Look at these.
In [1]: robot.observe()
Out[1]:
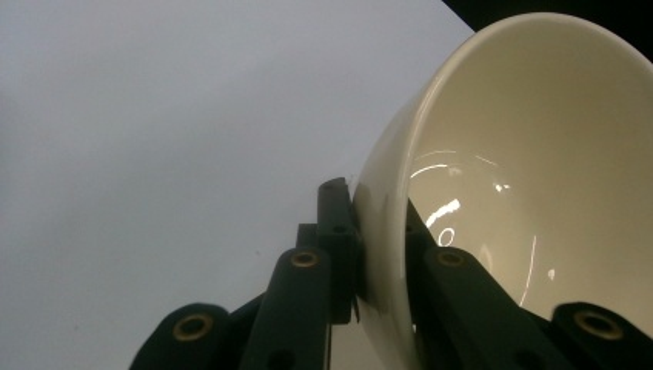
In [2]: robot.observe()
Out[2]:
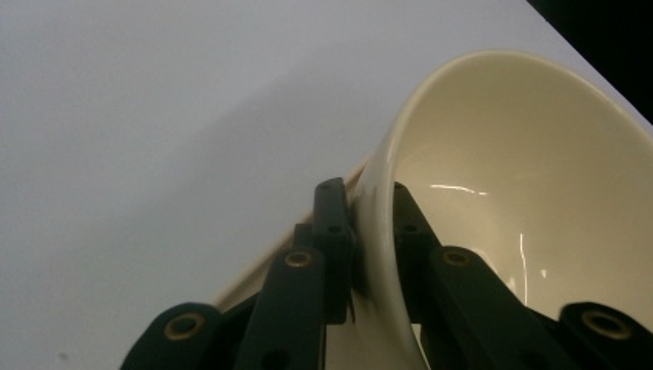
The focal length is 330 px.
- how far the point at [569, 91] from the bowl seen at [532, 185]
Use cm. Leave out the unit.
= 3.7
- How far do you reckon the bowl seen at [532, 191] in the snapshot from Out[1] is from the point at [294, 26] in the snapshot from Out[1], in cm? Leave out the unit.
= 21.4
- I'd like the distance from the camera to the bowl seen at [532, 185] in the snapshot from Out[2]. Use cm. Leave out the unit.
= 12.2
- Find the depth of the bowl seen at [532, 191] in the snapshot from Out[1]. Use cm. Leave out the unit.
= 12.6
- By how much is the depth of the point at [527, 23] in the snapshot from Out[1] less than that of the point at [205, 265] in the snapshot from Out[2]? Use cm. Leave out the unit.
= 2.6
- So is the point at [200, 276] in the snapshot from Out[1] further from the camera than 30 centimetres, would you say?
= no
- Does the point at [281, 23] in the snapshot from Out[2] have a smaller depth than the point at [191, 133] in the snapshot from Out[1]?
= yes
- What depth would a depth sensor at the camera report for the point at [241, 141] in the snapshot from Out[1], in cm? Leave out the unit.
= 19.9
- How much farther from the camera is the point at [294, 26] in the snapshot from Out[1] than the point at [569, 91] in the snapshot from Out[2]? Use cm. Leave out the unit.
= 16.5
